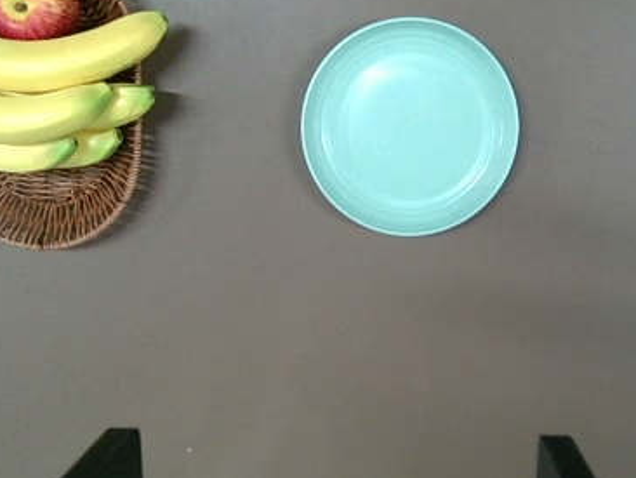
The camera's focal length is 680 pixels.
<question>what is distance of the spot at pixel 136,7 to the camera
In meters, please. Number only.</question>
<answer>0.635</answer>
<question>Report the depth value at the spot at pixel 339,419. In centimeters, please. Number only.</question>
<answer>71.2</answer>
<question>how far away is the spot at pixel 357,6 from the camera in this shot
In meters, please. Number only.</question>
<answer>0.612</answer>
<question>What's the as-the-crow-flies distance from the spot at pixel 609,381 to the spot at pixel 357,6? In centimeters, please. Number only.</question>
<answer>45.0</answer>
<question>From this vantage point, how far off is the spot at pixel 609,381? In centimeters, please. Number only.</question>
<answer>66.9</answer>
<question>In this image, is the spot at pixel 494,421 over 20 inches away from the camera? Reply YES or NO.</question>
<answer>YES</answer>
